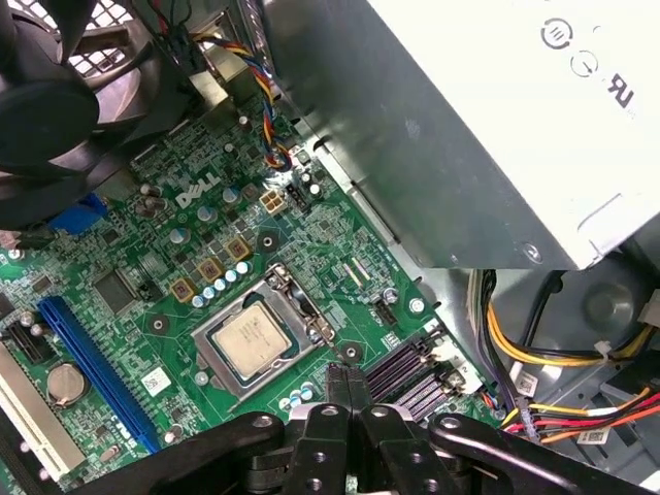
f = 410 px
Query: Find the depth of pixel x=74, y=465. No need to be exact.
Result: Roughly 213 mm.
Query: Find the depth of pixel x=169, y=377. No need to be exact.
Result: Roughly 222 mm.
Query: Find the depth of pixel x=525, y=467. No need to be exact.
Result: Roughly 87 mm.
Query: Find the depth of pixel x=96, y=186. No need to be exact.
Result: Roughly 175 mm.
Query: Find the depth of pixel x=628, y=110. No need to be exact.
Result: Roughly 81 mm.
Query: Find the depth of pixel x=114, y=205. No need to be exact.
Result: Roughly 225 mm.
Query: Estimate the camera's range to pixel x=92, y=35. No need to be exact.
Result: Roughly 146 mm.
